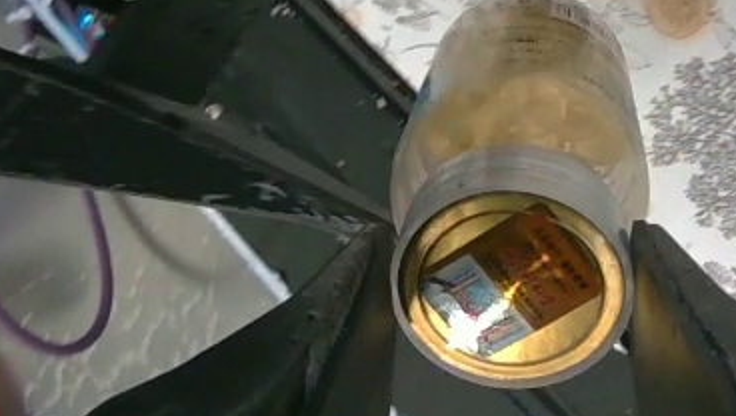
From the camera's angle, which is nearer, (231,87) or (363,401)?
(363,401)

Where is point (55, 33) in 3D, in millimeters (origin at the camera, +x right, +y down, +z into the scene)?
(-188, -108, 558)

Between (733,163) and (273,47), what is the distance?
0.246 m

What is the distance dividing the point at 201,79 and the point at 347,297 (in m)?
0.136

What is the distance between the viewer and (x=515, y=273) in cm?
13.4

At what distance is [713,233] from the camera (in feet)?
1.165

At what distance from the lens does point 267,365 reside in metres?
0.089

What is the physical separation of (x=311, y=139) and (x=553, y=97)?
320mm

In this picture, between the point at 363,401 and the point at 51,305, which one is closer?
the point at 363,401

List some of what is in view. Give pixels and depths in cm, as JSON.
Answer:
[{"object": "small translucent amber bottle", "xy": [525, 103], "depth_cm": 14.9}]

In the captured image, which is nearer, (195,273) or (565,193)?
(565,193)

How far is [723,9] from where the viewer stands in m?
0.335

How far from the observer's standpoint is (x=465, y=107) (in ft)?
0.508

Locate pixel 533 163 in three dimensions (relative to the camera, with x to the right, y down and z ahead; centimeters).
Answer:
(2.6, -0.7, 13.4)

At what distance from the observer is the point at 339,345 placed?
0.319 feet

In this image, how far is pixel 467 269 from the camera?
13.6cm

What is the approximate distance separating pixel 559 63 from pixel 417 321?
0.191ft

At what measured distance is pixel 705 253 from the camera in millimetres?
359
